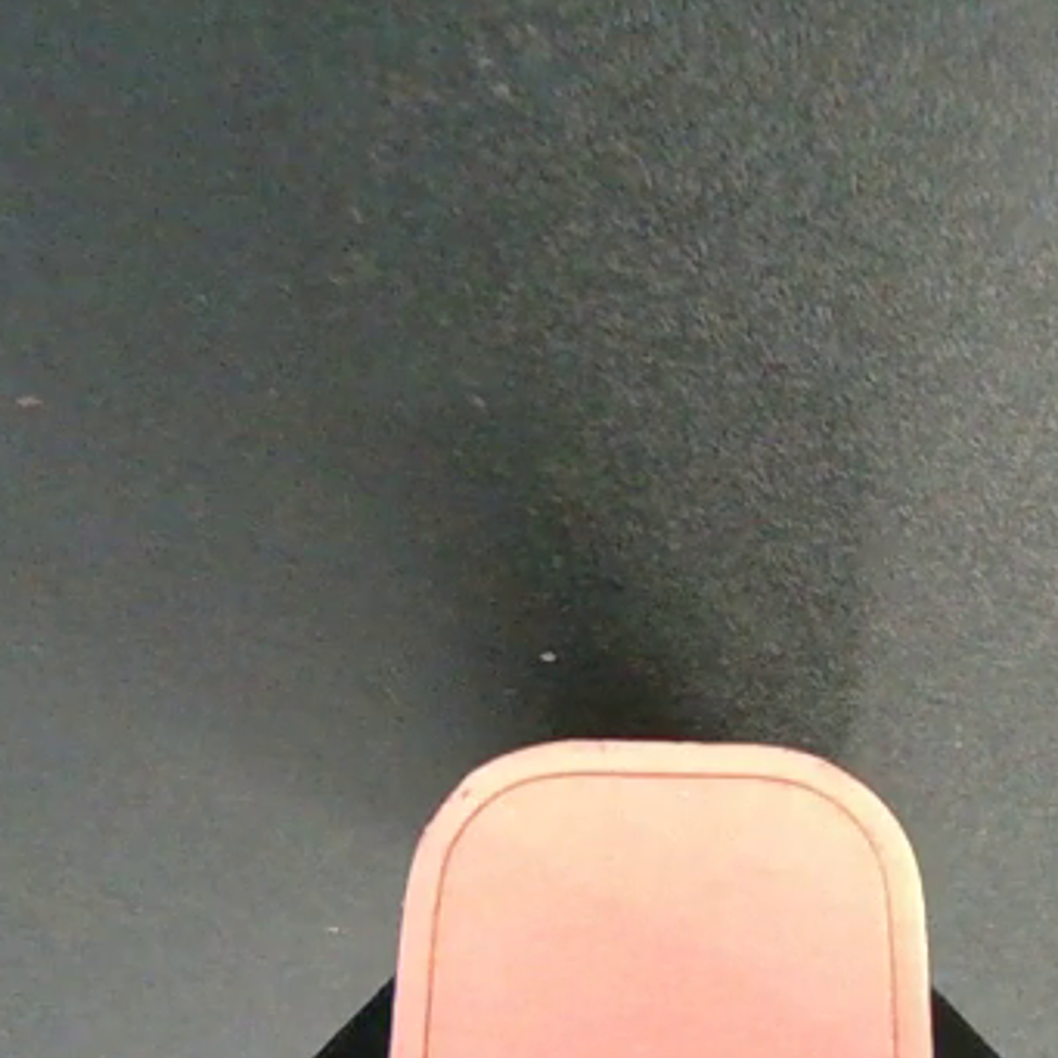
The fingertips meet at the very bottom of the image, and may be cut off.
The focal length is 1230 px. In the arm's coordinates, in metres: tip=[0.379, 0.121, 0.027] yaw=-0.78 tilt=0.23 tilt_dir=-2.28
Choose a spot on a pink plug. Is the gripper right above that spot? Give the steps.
Pink plug: pixel (659, 904)
Going straight down, the gripper lands at: (660, 819)
Offset right in the image ~ 0.000 m
Offset up in the image ~ 0.025 m (as if seen from straight overhead; perspective puts the point's pixel below the landing spot)
Image right, in the arm's axes = (cos(yaw), sin(yaw)) = (cos(-0.78), sin(-0.78)) = (0.711, -0.703)
Image up, in the arm's axes = (-sin(yaw), cos(yaw)) = (0.703, 0.711)
Move = offset right * image right + offset up * image up = 0.000 * (0.711, -0.703) + 0.025 * (0.703, 0.711) = (0.018, 0.018) m
New position = tip + move = (0.379, 0.121) + (0.018, 0.018) = (0.397, 0.139) m
Distance to move = sqrt(0.018**2 + 0.018**2) = 0.025 m
Lined up (within 0.02 m)? 0.025 >= 0.02, so no
